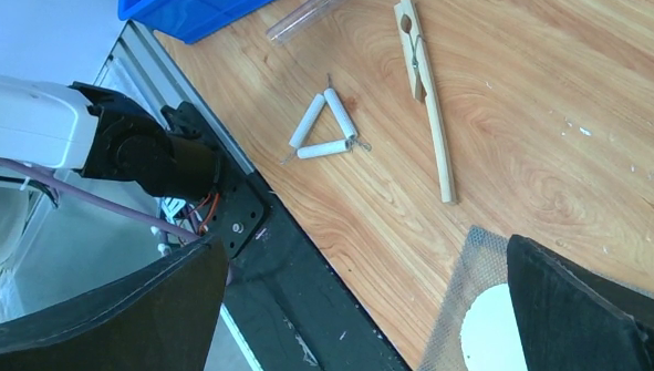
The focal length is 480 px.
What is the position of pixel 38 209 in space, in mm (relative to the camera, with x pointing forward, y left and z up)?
(777, 450, -38)

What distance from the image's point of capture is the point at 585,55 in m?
0.308

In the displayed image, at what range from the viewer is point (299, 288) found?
431mm

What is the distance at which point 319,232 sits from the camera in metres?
0.430

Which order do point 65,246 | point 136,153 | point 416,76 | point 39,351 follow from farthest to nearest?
point 65,246 → point 136,153 → point 416,76 → point 39,351

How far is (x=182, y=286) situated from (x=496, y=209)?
0.870ft

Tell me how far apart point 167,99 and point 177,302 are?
53.2cm

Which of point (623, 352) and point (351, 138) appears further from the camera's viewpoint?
point (351, 138)

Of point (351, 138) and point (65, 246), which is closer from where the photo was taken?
point (351, 138)

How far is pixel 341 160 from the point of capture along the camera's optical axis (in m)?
0.426

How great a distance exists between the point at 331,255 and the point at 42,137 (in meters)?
0.241

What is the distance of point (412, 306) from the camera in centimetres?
36.2

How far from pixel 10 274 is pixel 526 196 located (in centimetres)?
82.4

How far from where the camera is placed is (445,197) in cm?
34.5

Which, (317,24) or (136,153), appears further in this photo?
(317,24)

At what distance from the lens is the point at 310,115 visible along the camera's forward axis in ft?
1.446

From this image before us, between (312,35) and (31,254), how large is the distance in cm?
59.2

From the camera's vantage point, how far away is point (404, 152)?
386 mm

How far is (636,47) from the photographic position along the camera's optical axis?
0.947ft

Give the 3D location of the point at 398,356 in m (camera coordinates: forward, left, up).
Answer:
(0.365, -0.057, -0.133)

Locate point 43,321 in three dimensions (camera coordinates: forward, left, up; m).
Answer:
(0.085, 0.048, -0.023)

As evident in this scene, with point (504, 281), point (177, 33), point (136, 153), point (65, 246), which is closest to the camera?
point (504, 281)
